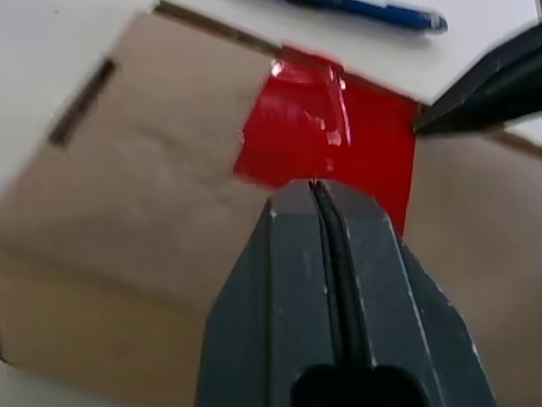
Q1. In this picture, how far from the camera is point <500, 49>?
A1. 14 cm

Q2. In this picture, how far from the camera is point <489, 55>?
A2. 15 cm

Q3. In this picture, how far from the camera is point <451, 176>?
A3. 15 cm

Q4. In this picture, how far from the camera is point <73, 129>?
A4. 12 cm

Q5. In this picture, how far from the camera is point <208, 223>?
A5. 11 cm

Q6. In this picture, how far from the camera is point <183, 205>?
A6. 11 cm

